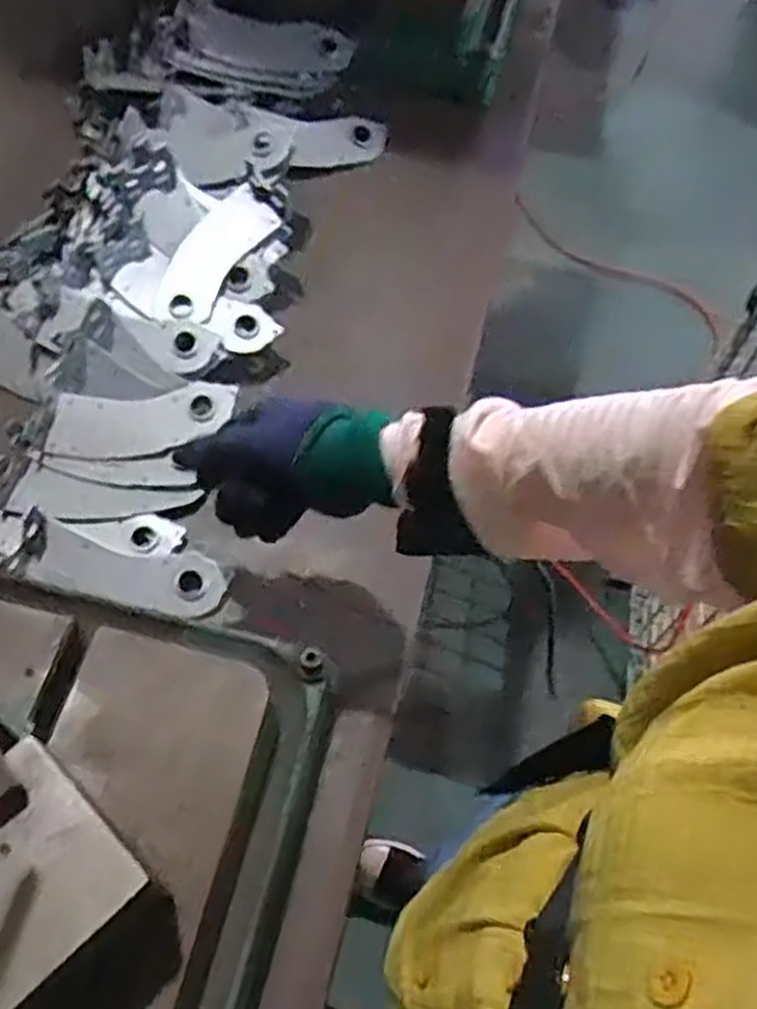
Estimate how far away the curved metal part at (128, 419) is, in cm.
75.5
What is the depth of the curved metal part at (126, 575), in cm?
70.3
